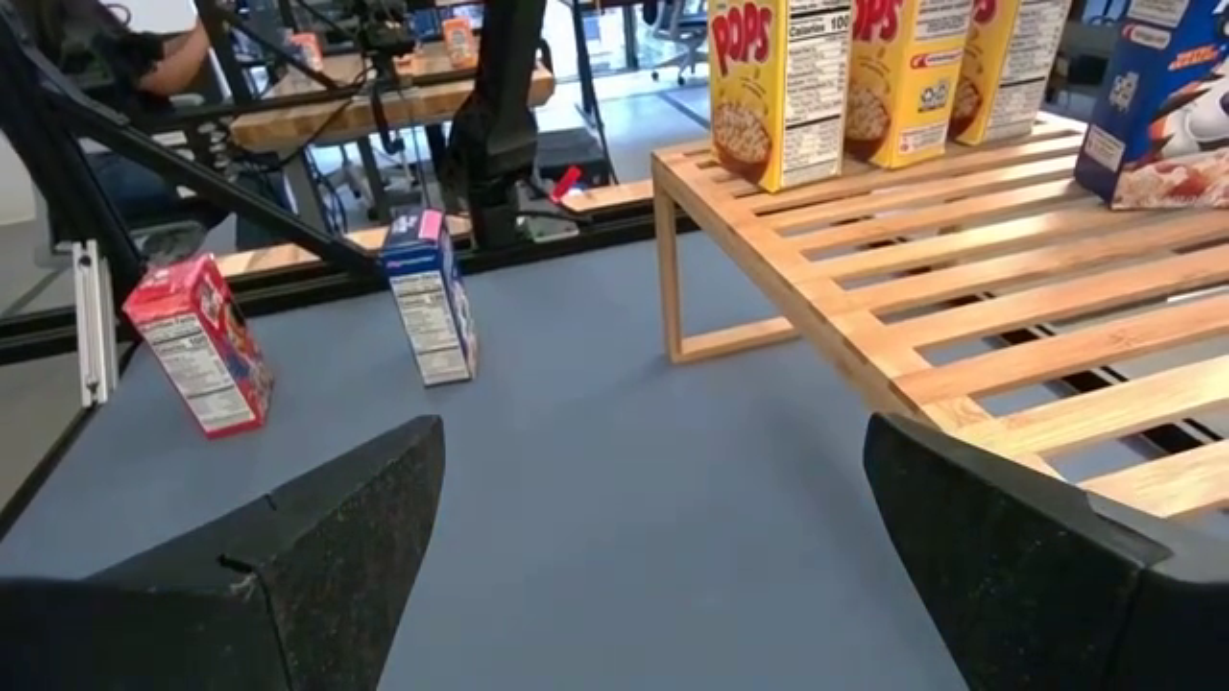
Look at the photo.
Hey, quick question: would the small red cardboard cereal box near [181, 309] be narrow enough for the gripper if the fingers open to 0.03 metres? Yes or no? no
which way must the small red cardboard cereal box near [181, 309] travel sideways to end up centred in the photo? right
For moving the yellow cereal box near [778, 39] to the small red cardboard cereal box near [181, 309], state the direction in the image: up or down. down
